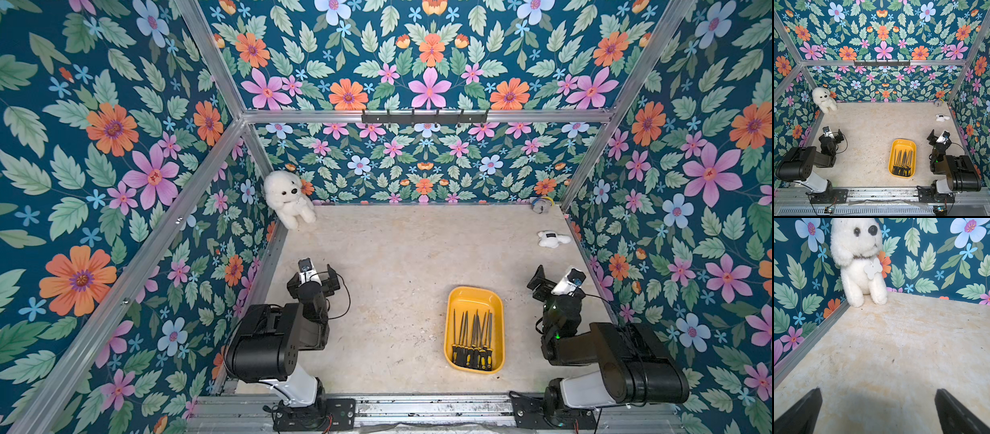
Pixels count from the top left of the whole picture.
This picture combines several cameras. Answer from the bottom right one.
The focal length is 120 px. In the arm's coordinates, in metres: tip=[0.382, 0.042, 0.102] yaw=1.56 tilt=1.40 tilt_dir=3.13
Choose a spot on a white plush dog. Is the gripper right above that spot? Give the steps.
White plush dog: at (860, 259)
Spot straight below the gripper: (879, 433)
Error right in the picture ≈ -0.050 m
Error up in the picture ≈ 0.312 m
Picture right, in the arm's axes = (cos(yaw), sin(yaw)) = (cos(1.56), sin(1.56)) = (0.011, 1.000)
Picture up, in the arm's axes = (-sin(yaw), cos(yaw)) = (-1.000, 0.011)
Move = error right × picture right + error up × picture up = -0.050 × (0.011, 1.000) + 0.312 × (-1.000, 0.011) = (-0.313, -0.047) m
Goal = tip + move = (0.382, 0.042) + (-0.313, -0.047) = (0.069, -0.005) m
Distance to move = √((-0.313)² + (-0.047)²) = 0.317 m
Lined up (within 0.02 m)? 0.317 ≥ 0.02, so no
